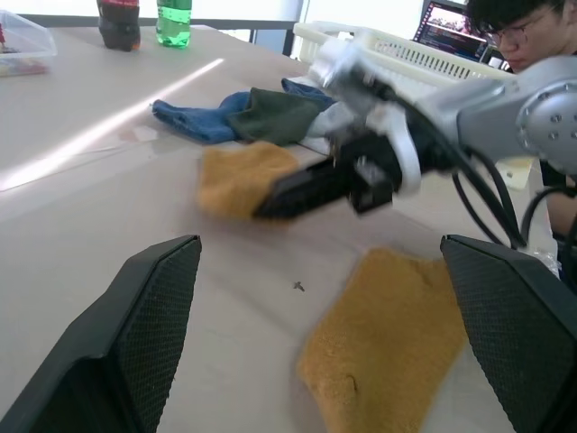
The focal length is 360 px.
### How far is the spot at pixel (398, 268) from me, looking through this camera?
A: 0.258m
B: 0.733m
C: 0.435m
A

### How far is the spot at pixel (346, 101) from me, looking through this camera?
A: 0.120m
B: 0.253m
B

### How far is the spot at pixel (351, 420) from me, looking through this camera?
A: 0.312m
B: 0.163m
C: 0.594m
D: 1.133m
B

### How far is the spot at pixel (436, 65) from me, looking through this camera?
A: 0.615m
B: 0.387m
C: 0.243m
D: 0.153m
A

### How far is the spot at pixel (161, 408) from me, looking through this camera?
A: 0.113m
B: 0.072m
B

### How far is the spot at pixel (123, 194) from me, looking through this camera?
A: 0.182m
B: 0.418m
C: 0.276m
C

